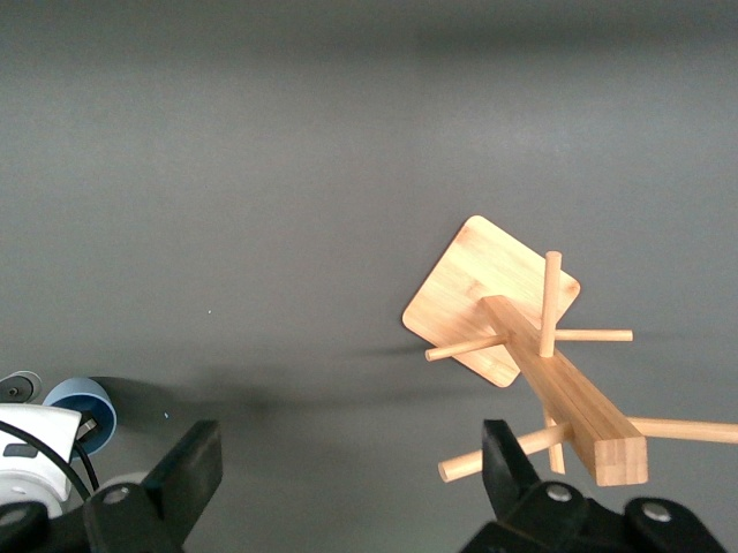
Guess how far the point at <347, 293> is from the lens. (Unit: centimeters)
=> approx. 56 centimeters
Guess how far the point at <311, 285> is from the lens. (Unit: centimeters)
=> approx. 56 centimeters
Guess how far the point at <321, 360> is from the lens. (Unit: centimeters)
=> approx. 57 centimeters
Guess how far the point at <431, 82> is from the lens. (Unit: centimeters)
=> approx. 51 centimeters
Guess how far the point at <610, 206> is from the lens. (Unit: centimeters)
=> approx. 52 centimeters
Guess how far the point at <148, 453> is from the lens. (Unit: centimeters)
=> approx. 61 centimeters
